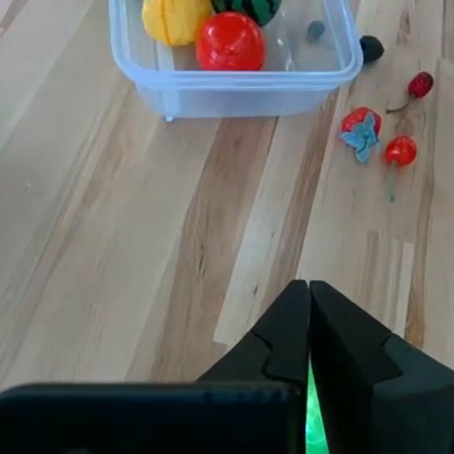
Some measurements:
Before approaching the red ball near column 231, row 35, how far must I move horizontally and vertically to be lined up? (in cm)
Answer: 4.6 centimetres to the left, then 8.8 centimetres up
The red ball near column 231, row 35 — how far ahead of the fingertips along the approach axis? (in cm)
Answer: 23.6 centimetres
